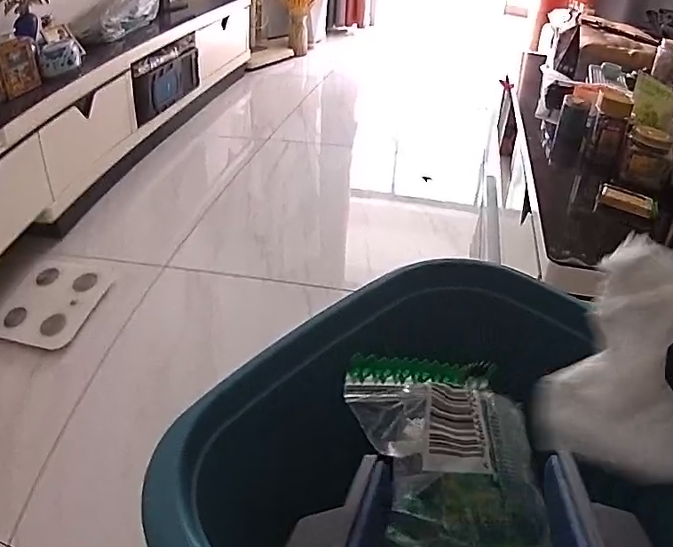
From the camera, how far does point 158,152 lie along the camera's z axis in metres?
1.805

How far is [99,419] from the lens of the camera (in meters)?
0.915

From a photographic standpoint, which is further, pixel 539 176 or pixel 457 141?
pixel 457 141

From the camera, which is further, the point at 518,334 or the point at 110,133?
the point at 110,133

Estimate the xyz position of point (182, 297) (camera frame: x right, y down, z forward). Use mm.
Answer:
(-346, 47, 1188)

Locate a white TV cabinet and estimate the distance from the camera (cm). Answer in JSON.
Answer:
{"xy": [59, 146], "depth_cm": 130.4}

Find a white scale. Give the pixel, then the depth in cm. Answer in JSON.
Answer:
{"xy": [50, 307], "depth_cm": 115.7}

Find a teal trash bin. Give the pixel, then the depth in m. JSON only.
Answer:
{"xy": [246, 468], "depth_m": 0.189}

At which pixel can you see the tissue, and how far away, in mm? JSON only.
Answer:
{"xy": [645, 378], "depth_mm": 116}

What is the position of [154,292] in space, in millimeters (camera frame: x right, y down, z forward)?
(-418, 35, 1204)

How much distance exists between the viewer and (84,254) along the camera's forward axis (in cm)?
132.1

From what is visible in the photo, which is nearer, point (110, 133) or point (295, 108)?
point (110, 133)

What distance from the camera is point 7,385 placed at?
0.971m

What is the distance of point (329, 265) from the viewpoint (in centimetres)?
129.0

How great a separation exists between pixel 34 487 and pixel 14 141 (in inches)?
31.04

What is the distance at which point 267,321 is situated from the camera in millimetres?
1127

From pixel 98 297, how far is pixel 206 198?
0.473 m

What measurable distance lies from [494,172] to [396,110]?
0.630m

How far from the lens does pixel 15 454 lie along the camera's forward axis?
843 millimetres

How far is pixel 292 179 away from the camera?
1633 mm

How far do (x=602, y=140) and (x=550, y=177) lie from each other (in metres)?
0.116

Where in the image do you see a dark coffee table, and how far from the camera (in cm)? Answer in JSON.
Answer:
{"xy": [569, 218], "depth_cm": 78.2}
